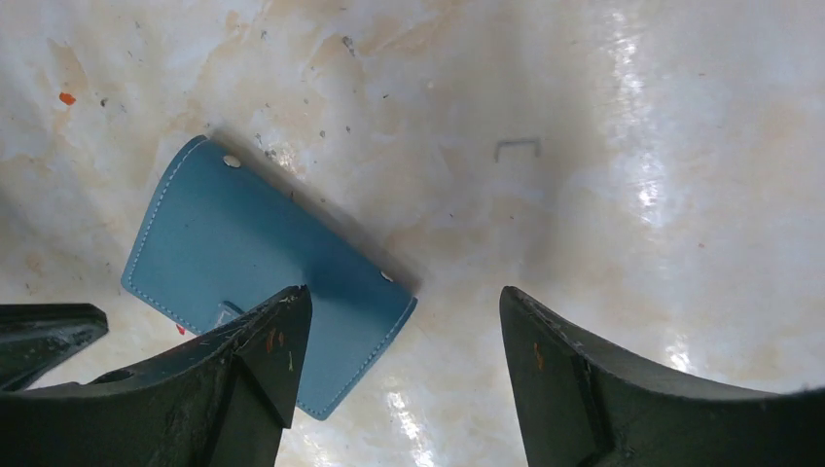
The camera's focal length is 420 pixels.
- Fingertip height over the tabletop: 2.0 centimetres
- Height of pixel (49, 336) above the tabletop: 4.1 centimetres
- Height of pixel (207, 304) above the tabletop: 2.1 centimetres
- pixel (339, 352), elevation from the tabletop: 1.9 centimetres
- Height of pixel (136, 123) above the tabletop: 0.0 centimetres
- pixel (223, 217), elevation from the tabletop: 1.6 centimetres
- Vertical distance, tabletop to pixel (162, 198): 1.7 centimetres
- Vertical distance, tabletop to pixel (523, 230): 0.0 centimetres
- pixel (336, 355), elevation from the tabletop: 2.0 centimetres
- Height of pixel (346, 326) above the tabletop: 1.8 centimetres
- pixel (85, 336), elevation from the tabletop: 3.1 centimetres
